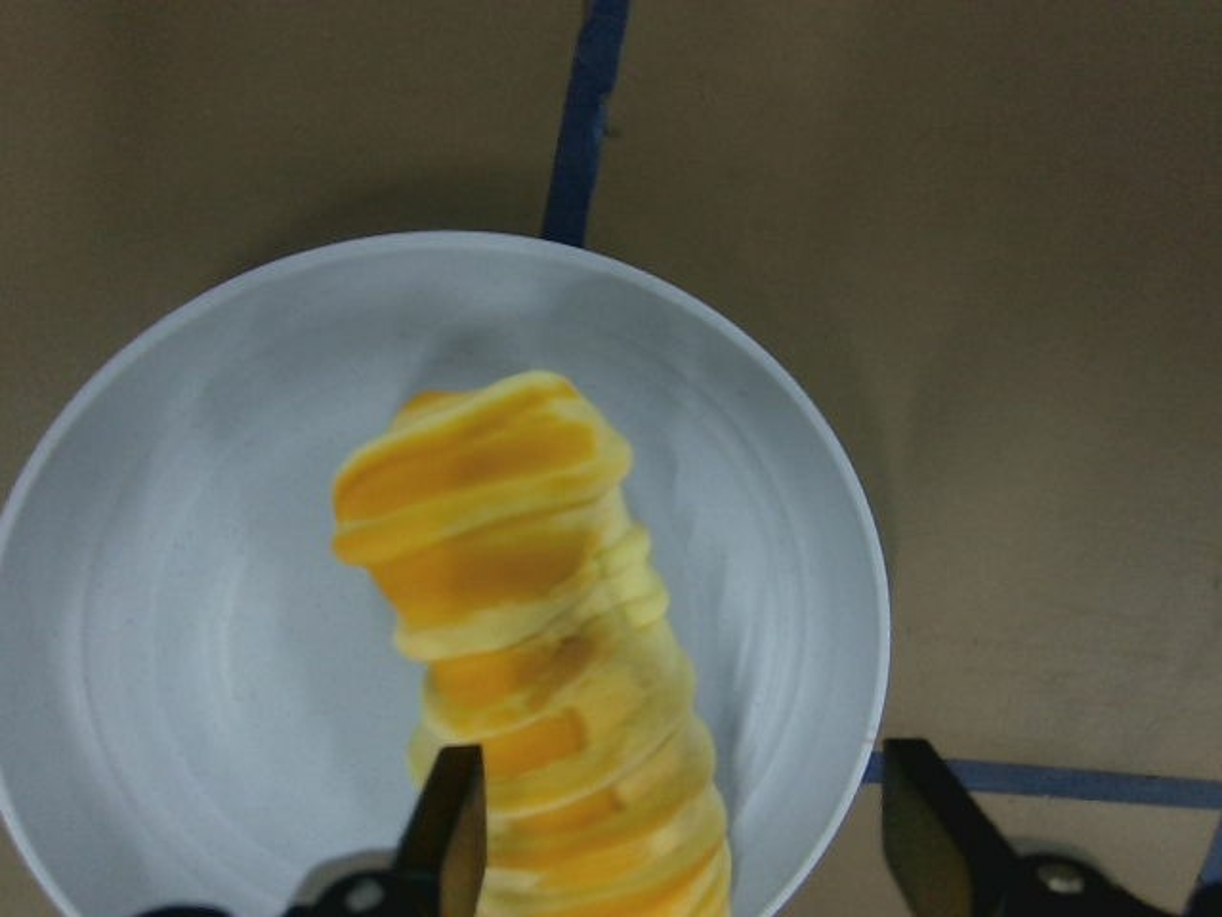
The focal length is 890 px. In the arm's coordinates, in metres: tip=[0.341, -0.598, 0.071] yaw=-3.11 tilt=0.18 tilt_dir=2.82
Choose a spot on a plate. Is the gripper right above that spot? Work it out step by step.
Plate: pixel (210, 692)
Where the gripper would land: (655, 725)
Gap right in the picture ≈ -0.099 m
Gap up in the picture ≈ -0.005 m, ignoring height (the point only appears above the landing spot because of the viewpoint)
Picture right, in the arm's axes = (cos(yaw), sin(yaw)) = (cos(-3.11), sin(-3.11)) = (-1.000, -0.032)
Picture up, in the arm's axes = (-sin(yaw), cos(yaw)) = (0.032, -1.000)
Move = gap right * picture right + gap up * picture up = -0.099 * (-1.000, -0.032) + (-0.005) * (0.032, -1.000) = (0.099, 0.008) m
Target = tip + move = (0.341, -0.598) + (0.099, 0.008) = (0.440, -0.590) m
Distance to move = sqrt(0.099^2 + 0.008^2) = 0.099 m
Lined up (within 0.02 m)? 0.099 >= 0.02, so no
